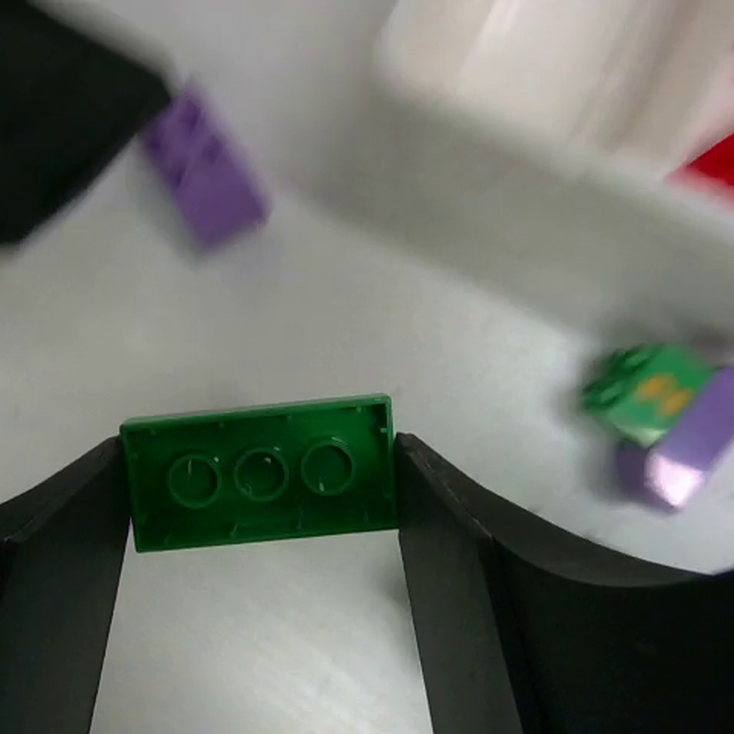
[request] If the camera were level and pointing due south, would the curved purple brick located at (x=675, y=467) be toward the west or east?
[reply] west
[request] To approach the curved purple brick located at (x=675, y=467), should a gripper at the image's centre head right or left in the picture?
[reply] right
